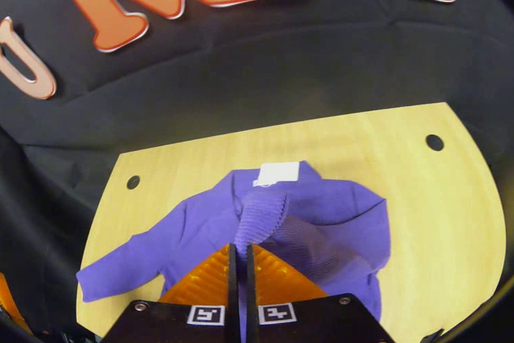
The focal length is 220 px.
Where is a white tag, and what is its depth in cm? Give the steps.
Position in the image: (276, 172)
Endpoints: (259, 175), (298, 173)
Span in pixels = √((298 - 259)² + (175 - 173)²) = 39 px
Physical span ≈ 8.7 cm
Distance from the camera = focal length · physical span / span in pixels = 220 · 8.7 / 39 = 49.1 cm
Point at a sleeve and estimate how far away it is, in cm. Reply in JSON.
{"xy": [127, 268], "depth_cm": 40.8}
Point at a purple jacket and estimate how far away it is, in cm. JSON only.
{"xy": [315, 218], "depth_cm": 37.3}
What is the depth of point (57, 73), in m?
0.344
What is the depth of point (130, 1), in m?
0.224
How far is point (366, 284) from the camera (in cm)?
22.1
